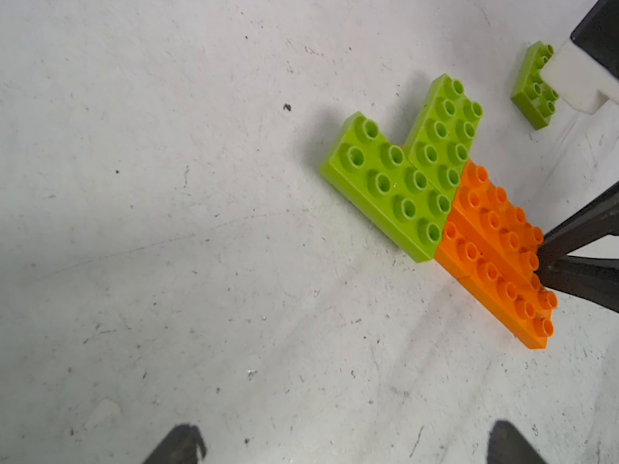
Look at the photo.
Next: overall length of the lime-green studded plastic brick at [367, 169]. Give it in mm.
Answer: 61 millimetres
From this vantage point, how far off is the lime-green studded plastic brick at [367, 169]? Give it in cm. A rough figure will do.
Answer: 19 centimetres
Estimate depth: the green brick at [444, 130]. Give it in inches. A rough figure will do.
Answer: 9 inches
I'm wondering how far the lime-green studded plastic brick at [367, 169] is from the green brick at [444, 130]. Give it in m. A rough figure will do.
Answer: 0.05 metres
